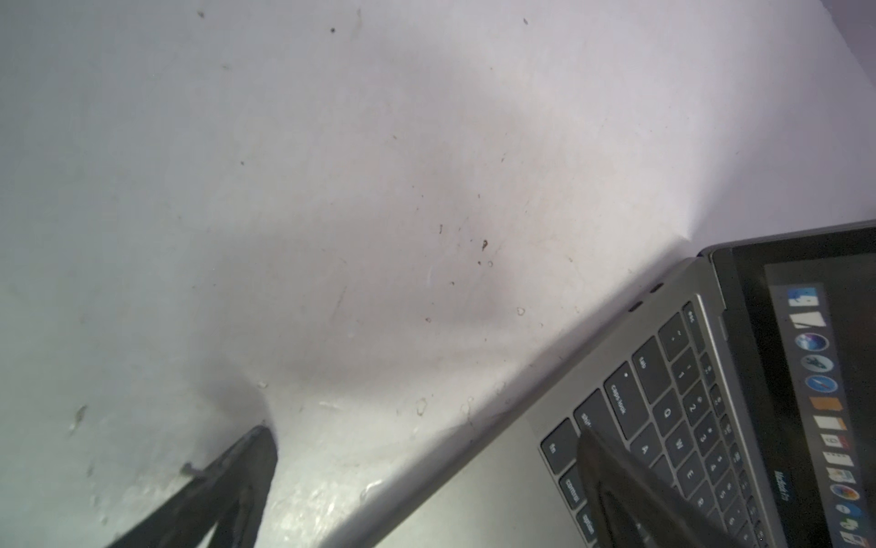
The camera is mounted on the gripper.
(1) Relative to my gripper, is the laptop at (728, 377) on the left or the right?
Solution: Looks like right.
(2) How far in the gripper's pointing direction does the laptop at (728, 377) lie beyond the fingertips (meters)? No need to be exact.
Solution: 0.06 m.
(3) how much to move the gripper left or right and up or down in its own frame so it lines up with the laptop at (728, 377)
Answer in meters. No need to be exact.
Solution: It's 0.15 m right and 0.03 m down in the gripper's frame.
